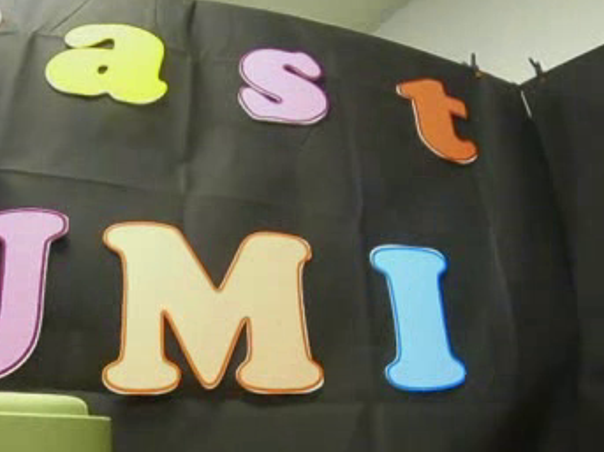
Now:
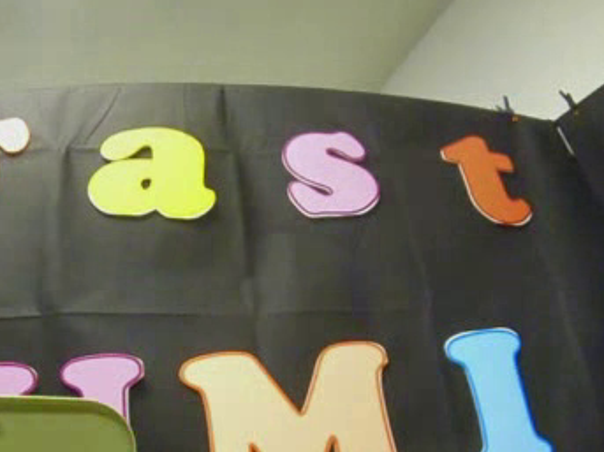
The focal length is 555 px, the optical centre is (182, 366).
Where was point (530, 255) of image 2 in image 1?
[471, 195]
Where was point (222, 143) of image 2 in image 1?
[184, 46]
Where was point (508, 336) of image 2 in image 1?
[434, 257]
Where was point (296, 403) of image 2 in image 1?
[214, 280]
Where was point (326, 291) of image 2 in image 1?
[260, 184]
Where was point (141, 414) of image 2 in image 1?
[59, 268]
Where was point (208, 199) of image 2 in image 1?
[159, 89]
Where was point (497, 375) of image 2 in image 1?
[419, 291]
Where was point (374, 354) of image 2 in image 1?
[298, 248]
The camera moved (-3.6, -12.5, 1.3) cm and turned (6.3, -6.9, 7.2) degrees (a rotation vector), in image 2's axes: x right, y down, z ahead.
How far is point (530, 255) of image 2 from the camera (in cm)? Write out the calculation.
In image 1: (471, 195)
Lens distortion: too large to triangulate
Depth ≈ 90.3 cm
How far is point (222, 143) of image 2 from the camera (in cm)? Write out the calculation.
In image 1: (184, 46)
Lens distortion: too large to triangulate
Depth ≈ 96.3 cm
